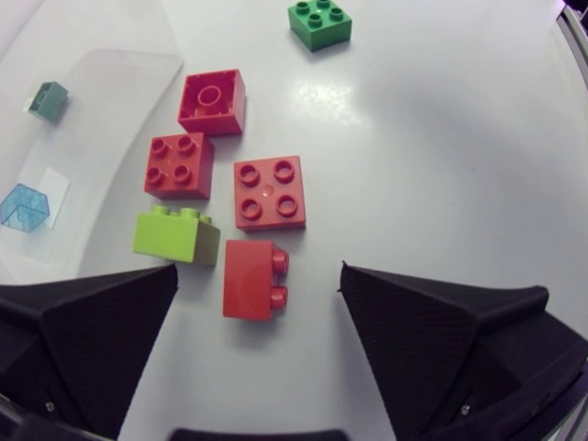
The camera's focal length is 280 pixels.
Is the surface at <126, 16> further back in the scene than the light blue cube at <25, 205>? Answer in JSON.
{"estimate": false}

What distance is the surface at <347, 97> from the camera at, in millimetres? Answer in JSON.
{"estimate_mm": 151}

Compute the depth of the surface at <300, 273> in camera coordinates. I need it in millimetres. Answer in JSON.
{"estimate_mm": 137}

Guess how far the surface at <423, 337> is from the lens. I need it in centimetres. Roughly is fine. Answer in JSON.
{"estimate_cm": 6}

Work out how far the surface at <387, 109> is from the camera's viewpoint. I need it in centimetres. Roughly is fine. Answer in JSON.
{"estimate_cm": 15}

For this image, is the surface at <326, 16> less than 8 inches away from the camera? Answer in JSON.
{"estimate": true}

